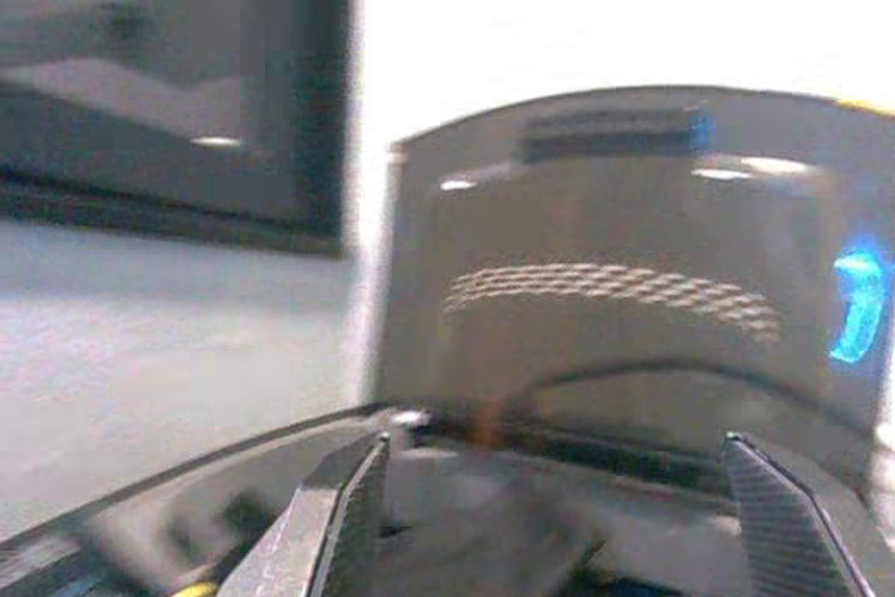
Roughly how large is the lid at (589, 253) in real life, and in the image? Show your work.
Physical span ≈ 40.9 cm
Edge pixels: (395, 223), (894, 301)
Span in pixels = √((894 - 395)² + (301 - 223)²) = 505 px
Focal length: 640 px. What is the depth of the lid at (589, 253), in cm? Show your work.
Distance = focal length × physical span / span in pixels = 640 × 40.9 / 505 = 51.8 cm
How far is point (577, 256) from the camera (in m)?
0.52
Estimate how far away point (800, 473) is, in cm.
9.2
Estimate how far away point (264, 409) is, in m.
0.69
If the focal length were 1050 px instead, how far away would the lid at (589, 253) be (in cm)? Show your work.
Distance = focal length × physical span / span in pixels = 1050 × 40.9 / 505 = 85.0 cm
